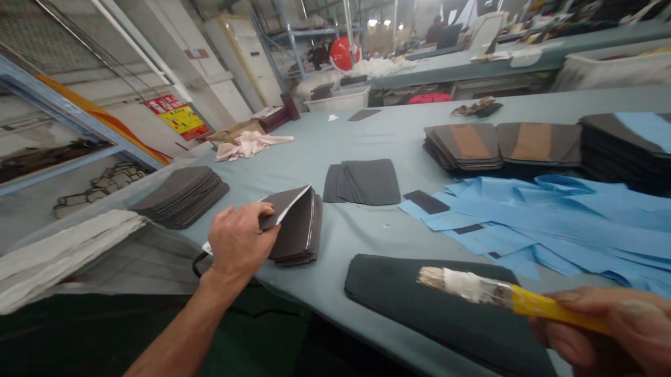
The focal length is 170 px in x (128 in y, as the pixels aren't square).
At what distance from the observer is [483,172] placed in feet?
1.293

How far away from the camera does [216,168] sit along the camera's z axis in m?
0.767

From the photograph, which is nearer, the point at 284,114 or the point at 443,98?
the point at 284,114

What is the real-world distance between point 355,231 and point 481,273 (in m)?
0.203

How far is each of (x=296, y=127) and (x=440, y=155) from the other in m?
0.830

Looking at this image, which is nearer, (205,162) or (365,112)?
(205,162)

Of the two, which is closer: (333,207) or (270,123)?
(333,207)

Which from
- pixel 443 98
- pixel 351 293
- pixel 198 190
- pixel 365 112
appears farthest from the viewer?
pixel 443 98

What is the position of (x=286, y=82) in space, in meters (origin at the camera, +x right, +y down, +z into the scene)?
(-1.046, -2.964, 3.612)

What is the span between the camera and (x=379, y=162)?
557 millimetres

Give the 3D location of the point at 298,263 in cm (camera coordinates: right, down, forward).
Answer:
(-6.9, 18.4, 30.8)

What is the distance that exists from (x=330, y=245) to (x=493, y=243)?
281 millimetres

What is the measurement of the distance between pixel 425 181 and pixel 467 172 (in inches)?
3.45

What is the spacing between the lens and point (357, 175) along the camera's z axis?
0.511 m

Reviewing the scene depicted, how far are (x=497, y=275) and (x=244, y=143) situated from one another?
1.005 m

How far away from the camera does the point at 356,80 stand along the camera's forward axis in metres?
2.102

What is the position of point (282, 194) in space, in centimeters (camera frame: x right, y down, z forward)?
(-12.5, 2.1, 39.6)

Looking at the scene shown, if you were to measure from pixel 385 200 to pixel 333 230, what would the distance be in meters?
0.156

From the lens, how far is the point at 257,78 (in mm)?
2650

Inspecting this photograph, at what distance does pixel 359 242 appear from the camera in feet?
1.118

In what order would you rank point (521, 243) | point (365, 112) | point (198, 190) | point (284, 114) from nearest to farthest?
point (521, 243), point (198, 190), point (365, 112), point (284, 114)

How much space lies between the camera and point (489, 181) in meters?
0.379

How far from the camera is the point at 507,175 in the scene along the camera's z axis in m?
0.377
